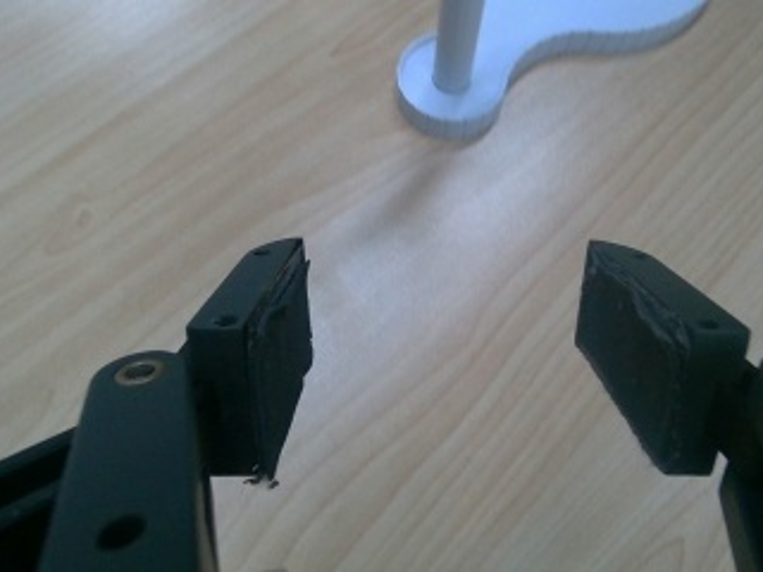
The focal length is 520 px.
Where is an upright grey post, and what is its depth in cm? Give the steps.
Pixel: (468, 72)
Endpoints: (437, 42), (475, 48)
Apparent span = sqrt((475 - 437)^2 + (48 - 42)^2) = 38 px
Physical span ≈ 1.8 cm
Depth = focal length * physical span / apparent span = 520 * 1.8 / 38 = 24.6 cm
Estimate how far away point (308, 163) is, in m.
0.27
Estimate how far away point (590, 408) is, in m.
0.23
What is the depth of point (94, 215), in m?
0.25
